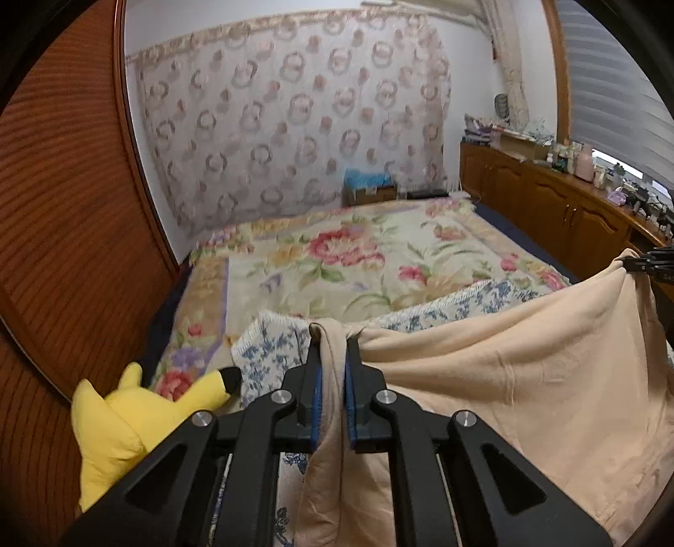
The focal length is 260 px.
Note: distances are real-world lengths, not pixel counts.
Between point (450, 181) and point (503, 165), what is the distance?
0.582 metres

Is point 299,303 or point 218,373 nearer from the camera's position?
point 218,373

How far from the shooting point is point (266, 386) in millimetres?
471

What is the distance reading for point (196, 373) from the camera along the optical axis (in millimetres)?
475

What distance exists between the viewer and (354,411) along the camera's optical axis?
7.5cm

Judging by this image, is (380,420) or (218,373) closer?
(380,420)

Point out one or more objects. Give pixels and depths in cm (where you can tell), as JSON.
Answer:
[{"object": "window blind", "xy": [611, 84]}, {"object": "slatted wooden door", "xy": [63, 211]}, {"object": "low wooden cabinet", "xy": [548, 206], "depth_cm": 109.7}, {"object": "floral curtain", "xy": [295, 126], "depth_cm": 151.7}, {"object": "bed", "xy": [329, 269], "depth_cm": 85.6}]

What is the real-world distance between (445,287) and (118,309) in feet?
3.130

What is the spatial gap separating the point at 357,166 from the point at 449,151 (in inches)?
32.12

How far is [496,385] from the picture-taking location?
4.39 inches

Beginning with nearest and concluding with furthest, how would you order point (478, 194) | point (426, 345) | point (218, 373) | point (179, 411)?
1. point (426, 345)
2. point (179, 411)
3. point (218, 373)
4. point (478, 194)

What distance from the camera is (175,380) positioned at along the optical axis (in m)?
0.449

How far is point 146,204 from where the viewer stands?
746mm

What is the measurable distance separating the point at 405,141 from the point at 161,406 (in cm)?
200.8

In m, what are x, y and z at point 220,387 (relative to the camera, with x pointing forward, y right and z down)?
(0.416, -0.210, 0.199)

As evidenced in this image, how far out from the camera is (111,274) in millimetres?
528

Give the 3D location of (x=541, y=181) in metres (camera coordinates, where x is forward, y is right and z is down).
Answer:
(1.093, 1.243, -0.585)

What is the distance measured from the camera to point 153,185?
1471 mm
